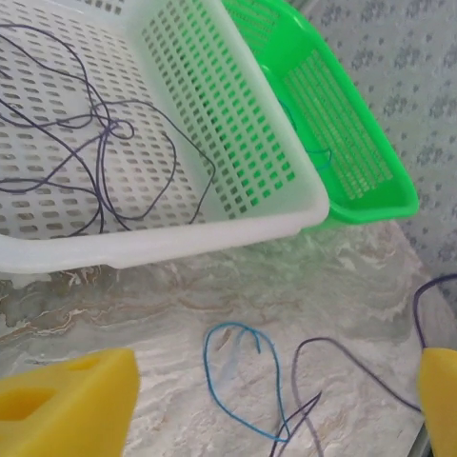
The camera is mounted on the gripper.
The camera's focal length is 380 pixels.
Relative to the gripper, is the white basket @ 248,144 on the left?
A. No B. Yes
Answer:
B. Yes
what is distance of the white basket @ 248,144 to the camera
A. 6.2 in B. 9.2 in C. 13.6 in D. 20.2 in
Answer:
C. 13.6 in
